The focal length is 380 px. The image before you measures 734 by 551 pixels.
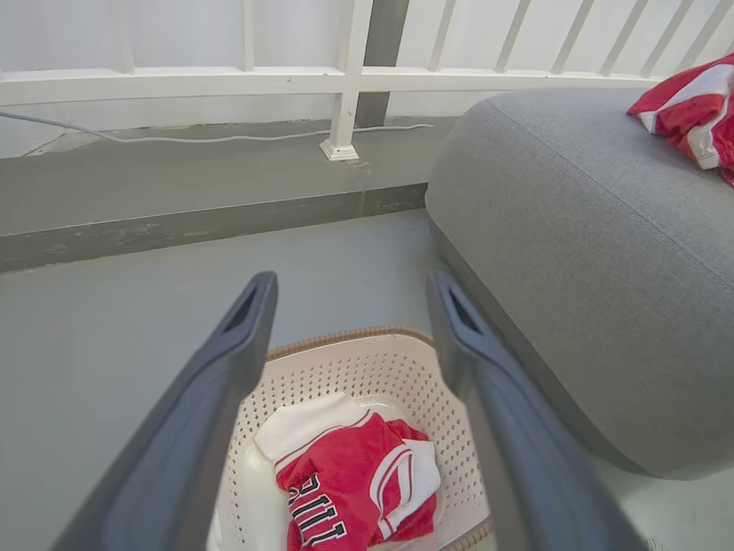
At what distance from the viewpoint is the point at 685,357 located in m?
0.369

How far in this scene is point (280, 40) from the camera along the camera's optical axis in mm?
823

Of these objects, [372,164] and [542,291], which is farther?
[372,164]

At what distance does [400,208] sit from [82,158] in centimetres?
65.6

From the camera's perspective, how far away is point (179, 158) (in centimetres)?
72.3

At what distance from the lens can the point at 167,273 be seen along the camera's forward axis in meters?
0.612

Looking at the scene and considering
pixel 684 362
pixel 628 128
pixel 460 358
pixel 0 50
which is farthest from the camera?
pixel 0 50

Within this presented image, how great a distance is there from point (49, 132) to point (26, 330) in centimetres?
42.9

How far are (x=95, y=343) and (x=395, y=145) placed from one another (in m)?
0.746

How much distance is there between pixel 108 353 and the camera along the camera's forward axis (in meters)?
0.502

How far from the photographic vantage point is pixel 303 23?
2.679 feet

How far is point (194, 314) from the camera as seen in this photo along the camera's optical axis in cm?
57.2

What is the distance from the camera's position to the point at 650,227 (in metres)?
0.397

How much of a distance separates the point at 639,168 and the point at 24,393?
804mm

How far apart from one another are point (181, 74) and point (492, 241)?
1.844ft

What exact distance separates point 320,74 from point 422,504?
0.702 m

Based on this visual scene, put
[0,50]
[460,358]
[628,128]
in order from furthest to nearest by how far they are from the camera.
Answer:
1. [0,50]
2. [628,128]
3. [460,358]

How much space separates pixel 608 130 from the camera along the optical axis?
481mm

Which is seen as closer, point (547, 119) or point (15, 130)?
point (547, 119)

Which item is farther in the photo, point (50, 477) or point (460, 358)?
point (50, 477)

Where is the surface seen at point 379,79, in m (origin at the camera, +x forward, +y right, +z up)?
(0.738, 0.025, 0.394)

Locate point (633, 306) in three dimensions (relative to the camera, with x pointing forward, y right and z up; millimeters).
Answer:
(401, 274, -32)

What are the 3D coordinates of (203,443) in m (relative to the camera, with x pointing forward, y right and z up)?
(0.064, -0.029, -0.030)
